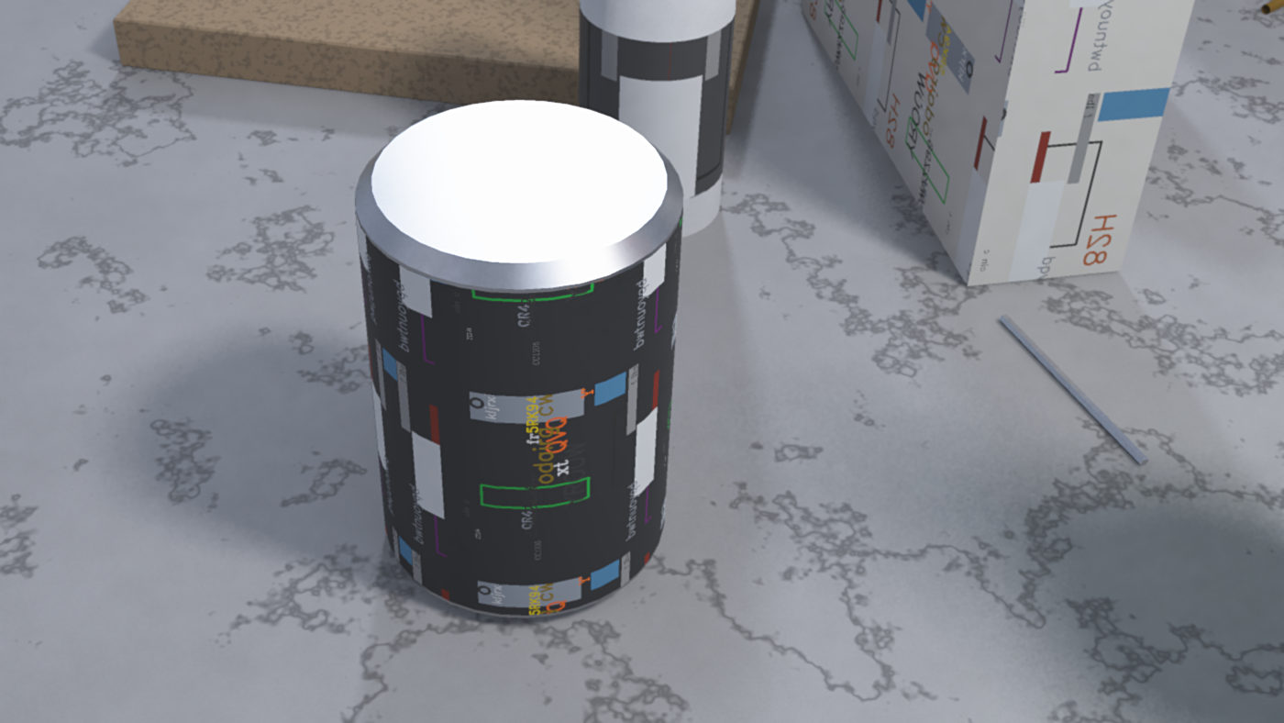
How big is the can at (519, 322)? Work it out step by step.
True size: about 12.6 cm
Edges: (519, 101), (519, 617)
Size in the image = 617 - 101 = 516 px
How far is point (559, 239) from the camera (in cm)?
34.4
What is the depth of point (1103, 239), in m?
0.519
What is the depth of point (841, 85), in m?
0.619
